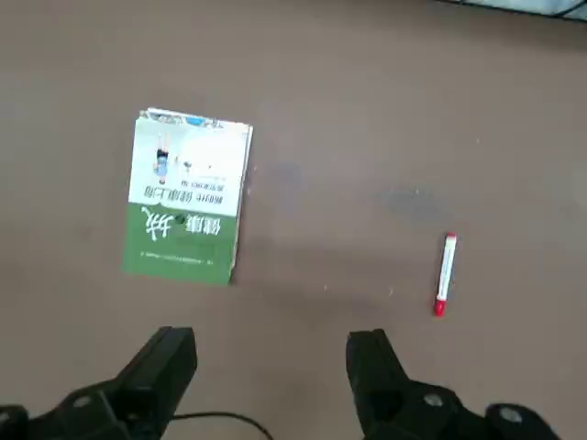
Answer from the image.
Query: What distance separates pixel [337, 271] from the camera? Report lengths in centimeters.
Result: 60.3 centimeters.
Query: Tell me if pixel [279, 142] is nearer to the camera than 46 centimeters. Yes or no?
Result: No.
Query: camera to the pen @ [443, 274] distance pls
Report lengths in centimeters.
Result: 59.9 centimeters.
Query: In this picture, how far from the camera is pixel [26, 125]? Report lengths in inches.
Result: 23.1 inches.
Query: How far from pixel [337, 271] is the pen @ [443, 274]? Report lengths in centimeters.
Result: 18.0 centimeters.
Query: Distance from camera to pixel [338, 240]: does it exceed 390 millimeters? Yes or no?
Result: Yes.
